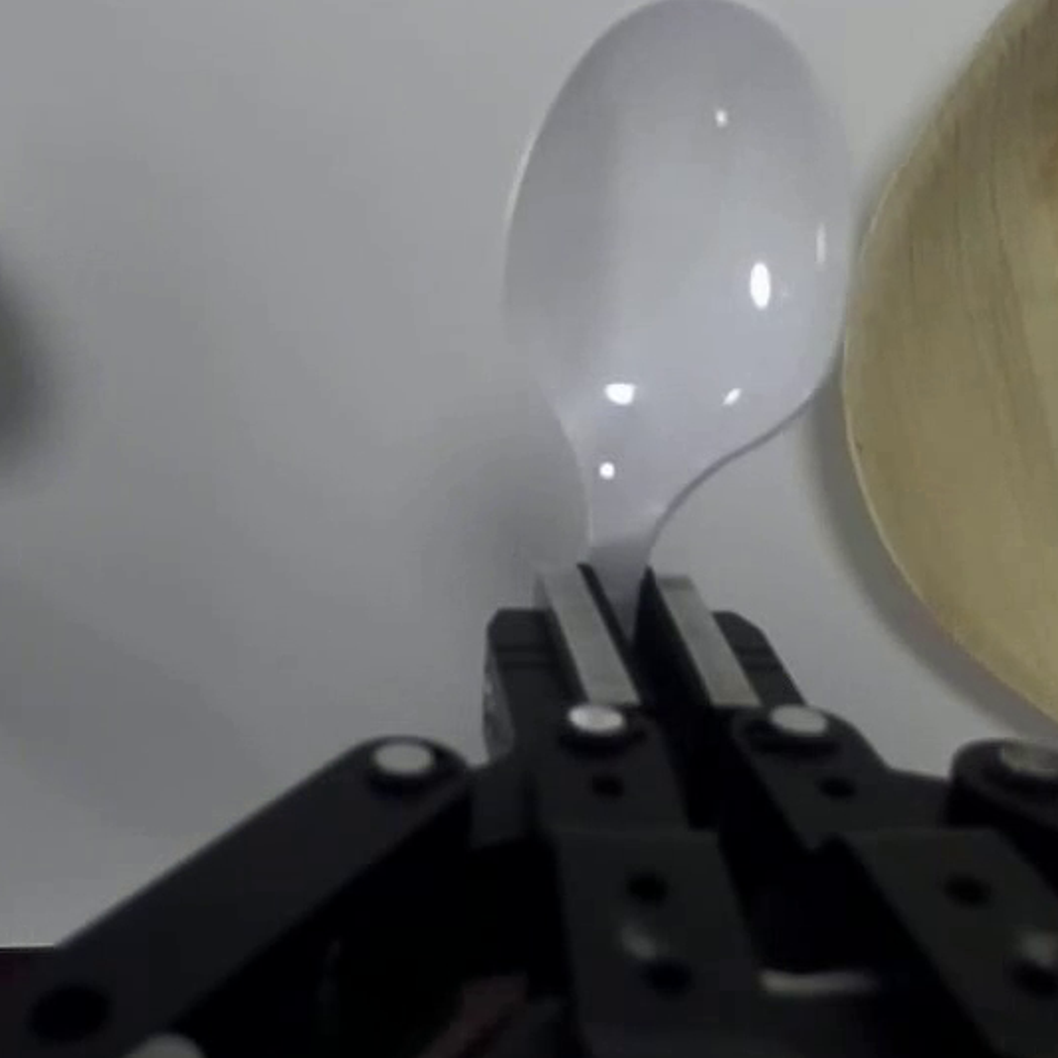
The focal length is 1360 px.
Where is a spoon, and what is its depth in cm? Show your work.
Position in the image: (680, 216)
Endpoints: (504, 299), (843, 299)
Size in pixels = 843 − 504 = 339 px
True size ≈ 4.1 cm
Depth = focal length × true size / size in pixels = 1360 × 4.1 / 339 = 16.4 cm
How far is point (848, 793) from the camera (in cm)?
11.8
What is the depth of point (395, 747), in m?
0.12
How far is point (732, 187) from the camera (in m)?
0.16
